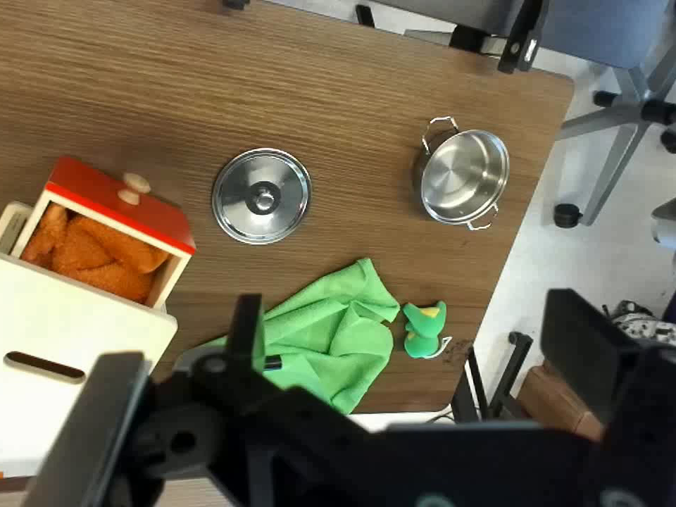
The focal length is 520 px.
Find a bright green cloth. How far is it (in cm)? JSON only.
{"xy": [333, 331], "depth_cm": 58.8}
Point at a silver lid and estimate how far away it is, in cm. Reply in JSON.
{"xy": [263, 196], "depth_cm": 50.4}
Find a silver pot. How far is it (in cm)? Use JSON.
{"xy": [465, 175], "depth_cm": 55.9}
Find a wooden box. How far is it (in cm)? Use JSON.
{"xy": [36, 337], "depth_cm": 40.3}
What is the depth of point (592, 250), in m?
1.780
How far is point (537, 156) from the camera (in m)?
0.588
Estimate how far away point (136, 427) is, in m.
0.096
